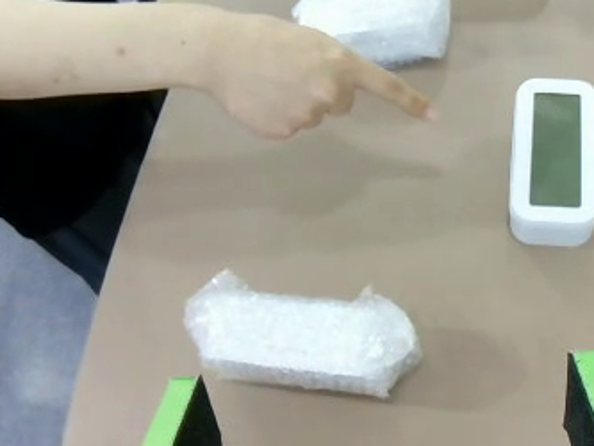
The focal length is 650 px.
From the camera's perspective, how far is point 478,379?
474 millimetres

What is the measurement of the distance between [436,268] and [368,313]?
109 millimetres

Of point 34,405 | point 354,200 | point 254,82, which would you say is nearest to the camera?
point 254,82

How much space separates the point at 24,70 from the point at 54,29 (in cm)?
3.8

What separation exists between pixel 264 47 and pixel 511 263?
0.259m

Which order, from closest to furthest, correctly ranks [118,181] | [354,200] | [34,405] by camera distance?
1. [354,200]
2. [118,181]
3. [34,405]

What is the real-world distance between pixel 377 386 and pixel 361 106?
28.8 cm

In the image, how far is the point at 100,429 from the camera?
551mm

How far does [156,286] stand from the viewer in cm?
59.7

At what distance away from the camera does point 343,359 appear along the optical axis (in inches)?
16.97

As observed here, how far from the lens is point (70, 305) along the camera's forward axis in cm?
179.5

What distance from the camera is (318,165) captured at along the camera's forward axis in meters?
0.599

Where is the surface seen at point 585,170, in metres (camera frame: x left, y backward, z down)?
(-0.224, -0.469, -0.040)

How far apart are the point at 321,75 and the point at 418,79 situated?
20.4 cm

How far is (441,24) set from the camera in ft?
1.890

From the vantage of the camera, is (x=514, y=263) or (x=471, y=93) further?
(x=471, y=93)

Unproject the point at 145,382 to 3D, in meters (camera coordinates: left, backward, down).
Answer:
(0.137, -0.557, 0.141)

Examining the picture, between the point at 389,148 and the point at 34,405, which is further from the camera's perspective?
the point at 34,405

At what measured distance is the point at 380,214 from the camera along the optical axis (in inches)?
21.98

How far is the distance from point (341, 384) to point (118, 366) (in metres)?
0.232

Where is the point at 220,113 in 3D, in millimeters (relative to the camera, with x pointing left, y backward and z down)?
(81, -663, -112)

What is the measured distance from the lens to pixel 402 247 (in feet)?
1.768

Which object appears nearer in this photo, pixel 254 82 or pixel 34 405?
pixel 254 82
